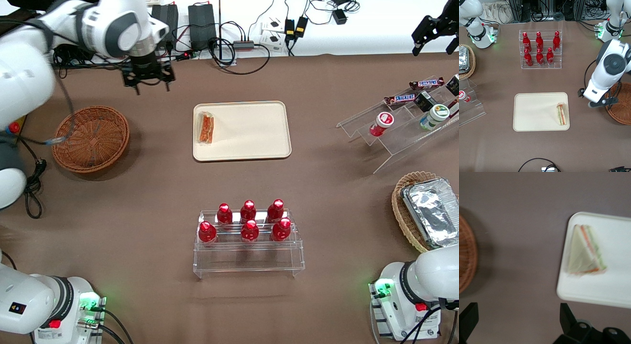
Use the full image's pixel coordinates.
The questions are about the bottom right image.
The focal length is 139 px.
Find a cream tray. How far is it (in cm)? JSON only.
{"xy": [622, 286], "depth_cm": 42.6}
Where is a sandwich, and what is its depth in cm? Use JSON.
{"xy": [585, 250], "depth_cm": 40.5}
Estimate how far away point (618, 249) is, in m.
0.41
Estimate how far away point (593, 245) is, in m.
0.40
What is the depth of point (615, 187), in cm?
37.7
